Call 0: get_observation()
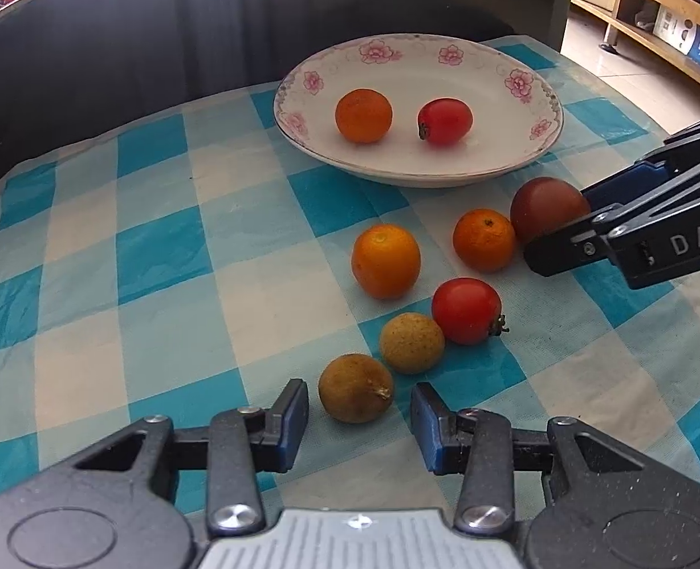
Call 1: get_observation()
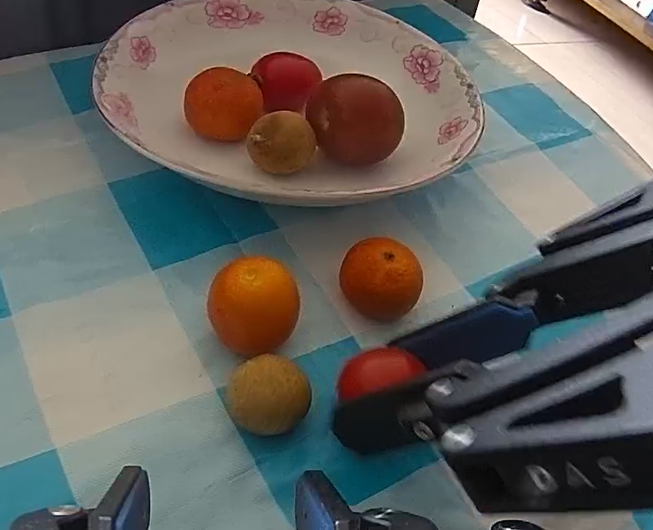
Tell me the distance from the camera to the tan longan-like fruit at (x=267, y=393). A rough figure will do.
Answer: 7 inches from the camera.
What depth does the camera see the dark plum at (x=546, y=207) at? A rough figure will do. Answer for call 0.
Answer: It's 7 inches away.
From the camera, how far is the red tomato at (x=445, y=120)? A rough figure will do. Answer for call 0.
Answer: Approximately 9 inches.
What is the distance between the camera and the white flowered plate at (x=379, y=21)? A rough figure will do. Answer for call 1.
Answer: I'd say 13 inches.
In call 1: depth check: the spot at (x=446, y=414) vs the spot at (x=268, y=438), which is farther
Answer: I think the spot at (x=268, y=438).
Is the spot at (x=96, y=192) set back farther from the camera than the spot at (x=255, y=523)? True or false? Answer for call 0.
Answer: true
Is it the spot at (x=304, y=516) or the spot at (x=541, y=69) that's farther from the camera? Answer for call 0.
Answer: Farther: the spot at (x=541, y=69)
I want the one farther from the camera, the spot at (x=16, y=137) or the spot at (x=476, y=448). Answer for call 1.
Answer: That's the spot at (x=16, y=137).
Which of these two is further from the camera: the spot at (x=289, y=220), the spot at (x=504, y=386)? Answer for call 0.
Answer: The spot at (x=289, y=220) is more distant.
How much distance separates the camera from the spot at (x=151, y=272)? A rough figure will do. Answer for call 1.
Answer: The camera is 9 inches from the spot at (x=151, y=272).
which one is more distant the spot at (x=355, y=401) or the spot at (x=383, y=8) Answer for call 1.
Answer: The spot at (x=383, y=8) lies farther out.
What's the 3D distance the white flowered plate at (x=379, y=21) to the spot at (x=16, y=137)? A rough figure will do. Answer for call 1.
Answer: Approximately 8 inches.
